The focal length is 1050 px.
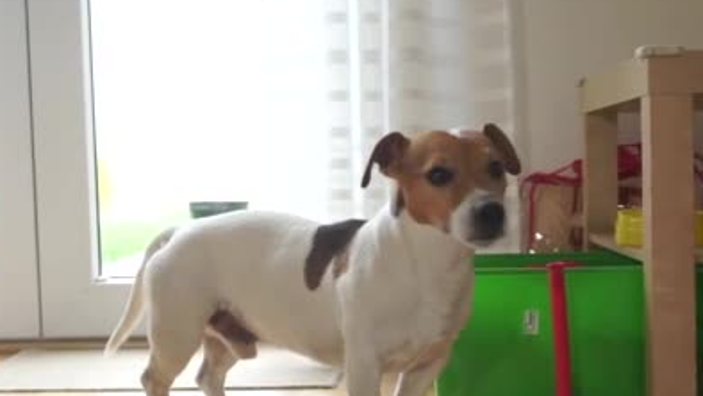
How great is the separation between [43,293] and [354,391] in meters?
1.48

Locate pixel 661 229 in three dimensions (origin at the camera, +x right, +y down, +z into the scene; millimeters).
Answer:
(531, 54, 1804)

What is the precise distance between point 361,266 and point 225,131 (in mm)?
1318

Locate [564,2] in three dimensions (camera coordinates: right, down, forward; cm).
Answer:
(53, -48, 261)

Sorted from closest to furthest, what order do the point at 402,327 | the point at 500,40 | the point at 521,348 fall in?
the point at 402,327 → the point at 521,348 → the point at 500,40

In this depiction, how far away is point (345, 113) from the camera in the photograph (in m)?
2.47

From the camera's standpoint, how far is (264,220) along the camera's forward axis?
71.0 inches

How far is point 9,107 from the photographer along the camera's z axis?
2789 millimetres

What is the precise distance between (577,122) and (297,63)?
707 millimetres

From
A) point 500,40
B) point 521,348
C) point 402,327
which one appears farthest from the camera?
point 500,40

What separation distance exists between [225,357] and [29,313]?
3.71ft

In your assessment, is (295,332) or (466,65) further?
(466,65)

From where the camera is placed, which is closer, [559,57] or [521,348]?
[521,348]

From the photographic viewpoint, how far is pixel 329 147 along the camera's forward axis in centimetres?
247

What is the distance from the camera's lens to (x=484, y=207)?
152 cm

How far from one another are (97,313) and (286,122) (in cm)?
79

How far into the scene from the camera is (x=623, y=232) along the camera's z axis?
2.03 metres

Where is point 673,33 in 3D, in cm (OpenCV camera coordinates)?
(78, -40, 258)

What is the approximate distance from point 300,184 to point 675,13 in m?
1.00

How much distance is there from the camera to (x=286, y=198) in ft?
8.19

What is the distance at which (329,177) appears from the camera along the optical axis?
2.47 m

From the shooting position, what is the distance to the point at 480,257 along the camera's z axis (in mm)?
2160

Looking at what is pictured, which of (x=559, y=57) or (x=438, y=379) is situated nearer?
(x=438, y=379)
